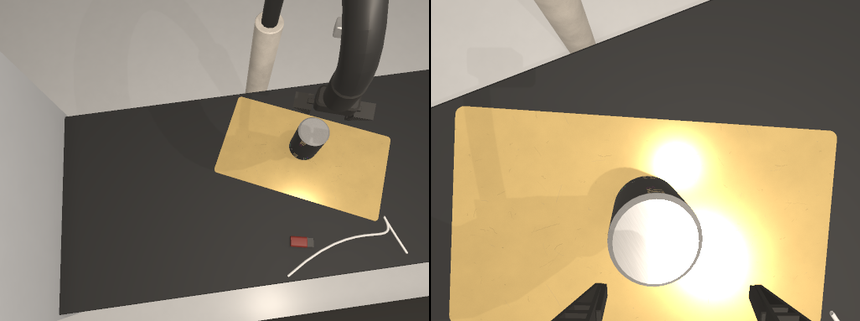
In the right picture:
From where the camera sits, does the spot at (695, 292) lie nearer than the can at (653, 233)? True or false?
False

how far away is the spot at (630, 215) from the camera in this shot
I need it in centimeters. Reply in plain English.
The depth of the spot at (630, 215) is 22.5 cm.

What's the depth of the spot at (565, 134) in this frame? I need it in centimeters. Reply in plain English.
The spot at (565, 134) has a depth from the camera of 32.5 cm.

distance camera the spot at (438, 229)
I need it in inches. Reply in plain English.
The camera is separated from the spot at (438, 229) by 12.9 in.

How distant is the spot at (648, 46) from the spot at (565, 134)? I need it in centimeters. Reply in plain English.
The spot at (565, 134) and the spot at (648, 46) are 13.2 cm apart.

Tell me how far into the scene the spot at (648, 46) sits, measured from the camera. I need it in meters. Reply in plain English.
The camera sees the spot at (648, 46) at a depth of 0.324 m.

